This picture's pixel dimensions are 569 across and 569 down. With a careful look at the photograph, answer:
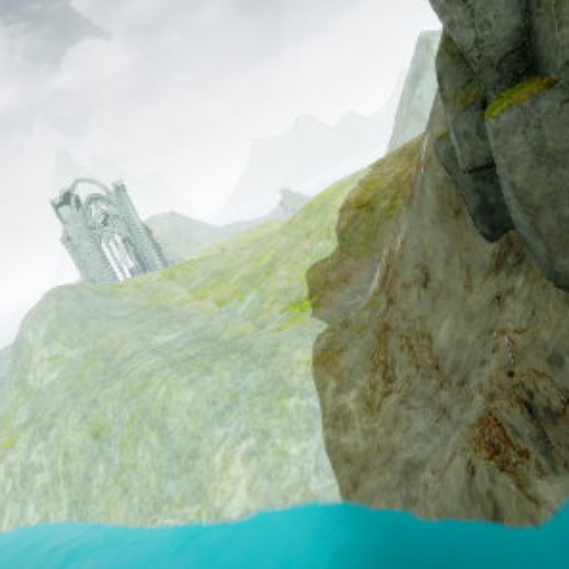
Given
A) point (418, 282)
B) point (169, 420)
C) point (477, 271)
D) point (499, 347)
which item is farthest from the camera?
point (169, 420)

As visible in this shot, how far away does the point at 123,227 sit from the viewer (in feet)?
220

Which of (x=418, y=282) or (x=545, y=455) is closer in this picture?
(x=545, y=455)

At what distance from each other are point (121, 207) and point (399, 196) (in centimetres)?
3906

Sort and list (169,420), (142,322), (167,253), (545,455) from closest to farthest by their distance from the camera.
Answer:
(545,455) < (169,420) < (142,322) < (167,253)

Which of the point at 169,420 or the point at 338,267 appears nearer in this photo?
the point at 169,420

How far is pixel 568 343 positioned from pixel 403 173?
1618 cm

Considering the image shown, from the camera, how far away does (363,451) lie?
17.5 meters

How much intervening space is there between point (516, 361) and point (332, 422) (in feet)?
20.9

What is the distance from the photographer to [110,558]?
21.1m

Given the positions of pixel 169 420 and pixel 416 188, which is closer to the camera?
pixel 416 188

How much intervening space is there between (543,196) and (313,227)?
715 inches

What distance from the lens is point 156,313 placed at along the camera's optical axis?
33.7 meters

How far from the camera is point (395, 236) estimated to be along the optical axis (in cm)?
1971

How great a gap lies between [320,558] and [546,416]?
7419 mm

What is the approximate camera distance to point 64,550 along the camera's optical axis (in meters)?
23.5

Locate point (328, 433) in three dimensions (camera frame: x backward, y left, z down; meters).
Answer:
(-18.71, -1.39, 4.76)

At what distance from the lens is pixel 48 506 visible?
25.3 meters

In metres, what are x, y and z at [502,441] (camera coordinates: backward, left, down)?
(-13.56, -5.04, 3.65)

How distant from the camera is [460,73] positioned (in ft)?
49.2

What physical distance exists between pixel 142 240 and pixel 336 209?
115 ft

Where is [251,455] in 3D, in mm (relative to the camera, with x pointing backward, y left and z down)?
(-19819, 1086, 5748)

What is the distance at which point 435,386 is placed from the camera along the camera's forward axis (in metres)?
16.8
